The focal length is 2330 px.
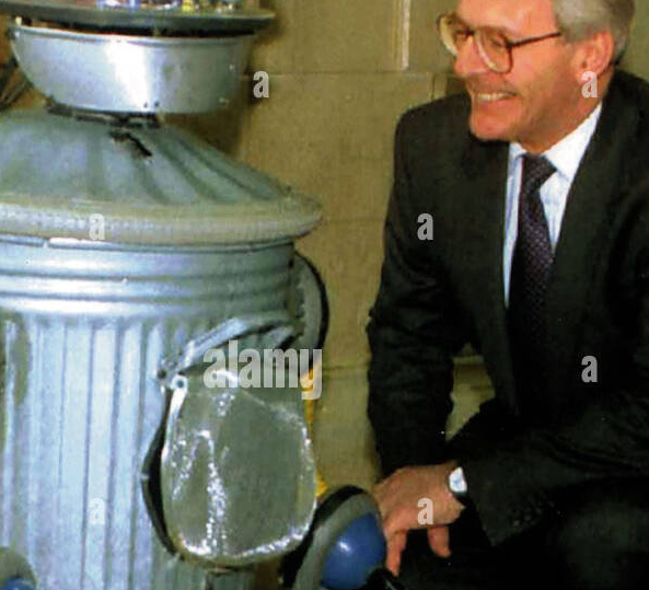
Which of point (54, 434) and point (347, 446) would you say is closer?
point (54, 434)

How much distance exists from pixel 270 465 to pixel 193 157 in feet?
1.61

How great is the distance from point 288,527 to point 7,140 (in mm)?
716

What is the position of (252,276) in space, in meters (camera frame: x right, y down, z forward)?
(-0.11, -0.03, 3.52)

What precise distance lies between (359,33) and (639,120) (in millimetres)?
2102

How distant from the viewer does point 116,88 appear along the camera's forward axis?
347 centimetres

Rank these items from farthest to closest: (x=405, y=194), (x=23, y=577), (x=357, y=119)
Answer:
1. (x=357, y=119)
2. (x=405, y=194)
3. (x=23, y=577)

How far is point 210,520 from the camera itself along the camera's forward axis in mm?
3404

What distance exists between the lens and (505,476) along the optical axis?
384 cm

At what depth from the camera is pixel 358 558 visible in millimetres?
3681

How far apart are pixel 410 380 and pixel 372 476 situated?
6.31 ft

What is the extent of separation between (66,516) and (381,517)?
622 millimetres

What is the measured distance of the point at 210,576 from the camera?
354 cm

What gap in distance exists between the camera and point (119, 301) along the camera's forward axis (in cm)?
336

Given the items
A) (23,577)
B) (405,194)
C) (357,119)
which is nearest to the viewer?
(23,577)

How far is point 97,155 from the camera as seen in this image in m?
3.46

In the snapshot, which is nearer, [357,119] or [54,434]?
[54,434]

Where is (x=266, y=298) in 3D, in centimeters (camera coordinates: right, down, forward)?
(-9, 1, 356)

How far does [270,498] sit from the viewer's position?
11.4ft

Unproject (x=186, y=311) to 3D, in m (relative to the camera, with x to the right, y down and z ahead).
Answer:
(-0.20, 0.02, 3.42)

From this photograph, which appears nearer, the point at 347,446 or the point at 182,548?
the point at 182,548

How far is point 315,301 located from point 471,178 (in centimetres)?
43

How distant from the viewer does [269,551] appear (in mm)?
3489
